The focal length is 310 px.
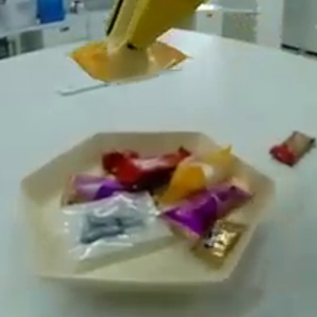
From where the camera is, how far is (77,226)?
22.9cm

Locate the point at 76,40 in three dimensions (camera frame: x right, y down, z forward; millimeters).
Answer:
(-689, -979, 2341)

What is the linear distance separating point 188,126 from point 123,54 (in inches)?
10.79

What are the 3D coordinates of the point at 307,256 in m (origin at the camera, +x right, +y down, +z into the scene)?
(0.117, 0.078, 0.213)

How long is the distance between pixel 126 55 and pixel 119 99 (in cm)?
38.0

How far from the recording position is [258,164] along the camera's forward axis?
1.097 ft

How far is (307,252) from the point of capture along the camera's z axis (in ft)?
0.71

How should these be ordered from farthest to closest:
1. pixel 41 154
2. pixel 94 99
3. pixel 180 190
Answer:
pixel 94 99 → pixel 41 154 → pixel 180 190

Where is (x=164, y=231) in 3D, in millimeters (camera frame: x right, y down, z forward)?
(4, 56, 233)

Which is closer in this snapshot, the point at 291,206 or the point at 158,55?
the point at 158,55

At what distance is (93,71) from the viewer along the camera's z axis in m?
0.15

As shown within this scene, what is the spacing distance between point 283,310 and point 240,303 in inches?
1.17

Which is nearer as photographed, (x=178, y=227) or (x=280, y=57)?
(x=178, y=227)

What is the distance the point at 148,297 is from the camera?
0.19 m

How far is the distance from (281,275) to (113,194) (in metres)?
0.15

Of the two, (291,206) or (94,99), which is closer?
(291,206)

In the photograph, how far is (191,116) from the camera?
45.4 centimetres

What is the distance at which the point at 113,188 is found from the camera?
262mm

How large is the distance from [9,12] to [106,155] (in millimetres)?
2412

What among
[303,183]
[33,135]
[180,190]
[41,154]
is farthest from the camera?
[33,135]

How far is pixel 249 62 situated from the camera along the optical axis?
2.505ft

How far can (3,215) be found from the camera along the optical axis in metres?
0.27

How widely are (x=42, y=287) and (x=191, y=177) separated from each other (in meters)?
0.15
